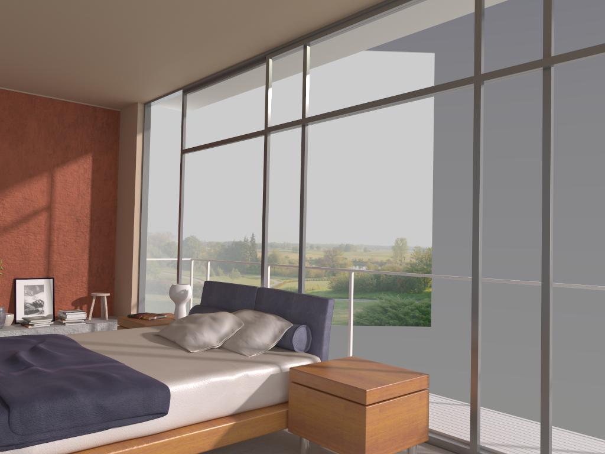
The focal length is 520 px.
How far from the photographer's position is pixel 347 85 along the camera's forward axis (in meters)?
24.2

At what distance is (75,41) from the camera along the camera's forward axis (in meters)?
4.88

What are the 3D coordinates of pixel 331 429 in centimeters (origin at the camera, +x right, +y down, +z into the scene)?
(16, 113, 292)

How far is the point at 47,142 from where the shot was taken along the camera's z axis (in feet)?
22.2

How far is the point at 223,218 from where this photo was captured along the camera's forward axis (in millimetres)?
23837

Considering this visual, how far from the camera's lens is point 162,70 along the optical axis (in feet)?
18.5

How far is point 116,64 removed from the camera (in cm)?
548

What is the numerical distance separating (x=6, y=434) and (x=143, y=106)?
5.46 meters

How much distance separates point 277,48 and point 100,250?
397 cm

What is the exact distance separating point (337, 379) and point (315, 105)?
2216cm

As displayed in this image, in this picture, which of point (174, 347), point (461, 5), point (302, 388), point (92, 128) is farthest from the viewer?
point (92, 128)

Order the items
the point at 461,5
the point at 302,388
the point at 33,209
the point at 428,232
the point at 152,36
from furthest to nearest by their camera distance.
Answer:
the point at 428,232 > the point at 33,209 > the point at 152,36 > the point at 461,5 > the point at 302,388

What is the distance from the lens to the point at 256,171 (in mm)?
23946

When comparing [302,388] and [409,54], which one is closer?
[302,388]

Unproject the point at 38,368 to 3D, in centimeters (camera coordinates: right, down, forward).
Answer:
(-142, 76, 283)

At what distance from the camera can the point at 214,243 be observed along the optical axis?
78.0 feet

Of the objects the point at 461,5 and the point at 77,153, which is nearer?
the point at 461,5

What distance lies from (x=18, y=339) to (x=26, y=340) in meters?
0.11

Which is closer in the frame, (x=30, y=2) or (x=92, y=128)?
(x=30, y=2)

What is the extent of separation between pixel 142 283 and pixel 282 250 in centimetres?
1697

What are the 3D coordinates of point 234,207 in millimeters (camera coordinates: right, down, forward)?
(-3081, -875, 23864)

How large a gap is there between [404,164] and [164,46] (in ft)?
66.3

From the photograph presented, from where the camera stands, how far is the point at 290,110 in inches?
949
